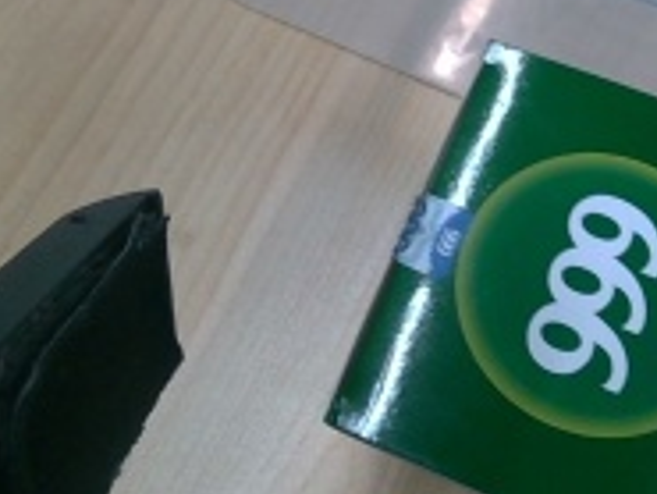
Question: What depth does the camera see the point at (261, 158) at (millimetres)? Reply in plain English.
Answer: Measured from the camera, the point at (261, 158) is 241mm away.

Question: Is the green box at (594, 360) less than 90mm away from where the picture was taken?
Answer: No.

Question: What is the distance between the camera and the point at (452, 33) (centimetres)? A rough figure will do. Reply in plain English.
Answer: The camera sees the point at (452, 33) at a depth of 20cm.

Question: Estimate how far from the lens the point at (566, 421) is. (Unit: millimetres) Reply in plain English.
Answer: Measured from the camera, the point at (566, 421) is 136mm away.

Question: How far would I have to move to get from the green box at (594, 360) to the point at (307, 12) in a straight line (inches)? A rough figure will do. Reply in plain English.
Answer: Straight-line distance, the green box at (594, 360) to the point at (307, 12): 6in.

